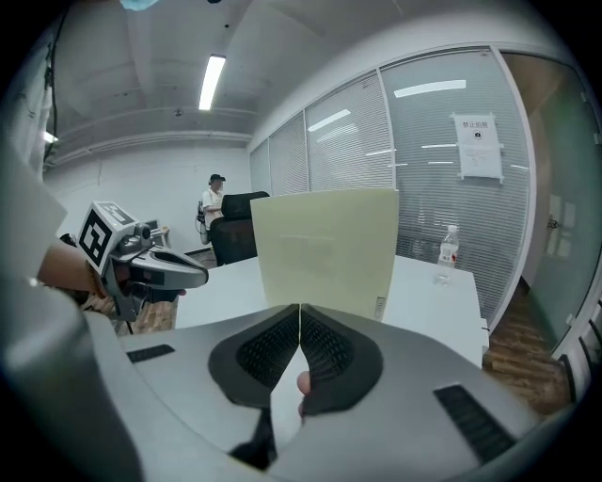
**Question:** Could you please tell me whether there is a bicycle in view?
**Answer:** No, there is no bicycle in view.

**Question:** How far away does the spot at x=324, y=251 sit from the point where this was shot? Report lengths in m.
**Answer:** 0.202

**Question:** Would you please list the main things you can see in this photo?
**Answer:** I can see a gripper's jaws, a hand-held device with a black-and-white marker, a pale yellow panel on a white table, a clear bottle, a black chair, a person, glass partitions with blinds, a paper notice and ceiling lights.

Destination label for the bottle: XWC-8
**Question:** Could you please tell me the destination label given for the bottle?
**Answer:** The destination label for the bottle is XWC-8.

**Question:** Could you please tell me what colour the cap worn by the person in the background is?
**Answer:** The cap is black.

